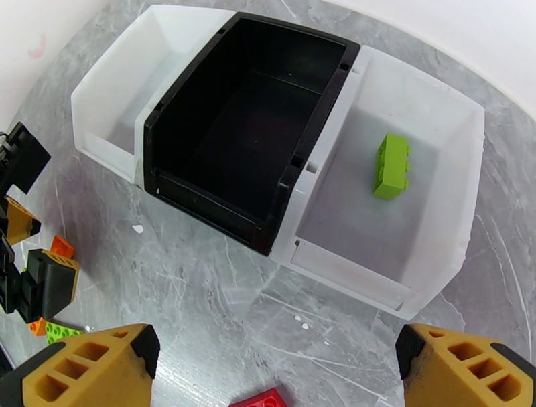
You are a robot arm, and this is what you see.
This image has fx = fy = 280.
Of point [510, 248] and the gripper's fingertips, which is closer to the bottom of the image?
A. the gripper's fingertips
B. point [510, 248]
A
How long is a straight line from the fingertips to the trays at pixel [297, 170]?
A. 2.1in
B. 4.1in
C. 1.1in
B
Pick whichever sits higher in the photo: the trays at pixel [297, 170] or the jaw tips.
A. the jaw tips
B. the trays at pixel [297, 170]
B
